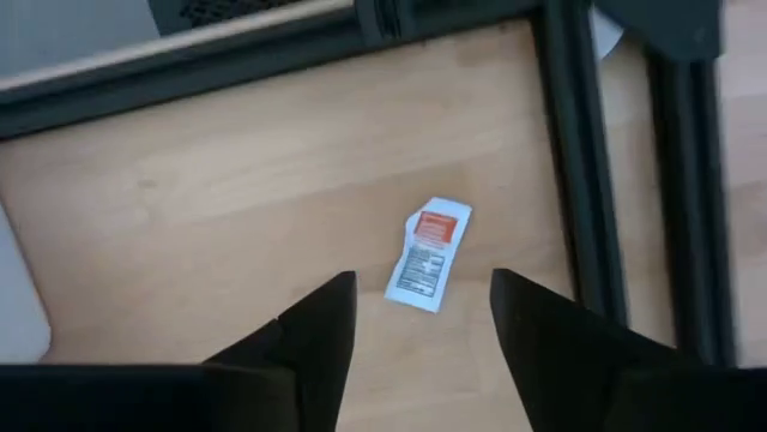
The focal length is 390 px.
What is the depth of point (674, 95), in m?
0.182
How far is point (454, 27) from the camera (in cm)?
17.9
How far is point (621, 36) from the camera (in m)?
0.189
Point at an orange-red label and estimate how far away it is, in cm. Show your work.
Position in the image: (435, 227)
Opposite edges: (417, 222), (453, 231)
Span in pixels = sqrt((453 - 417)**2 + (231 - 222)**2) = 37 px
True span ~ 2.0 cm
Depth = focal length * true span / span in pixels = 390 * 2.0 / 37 = 21.1 cm
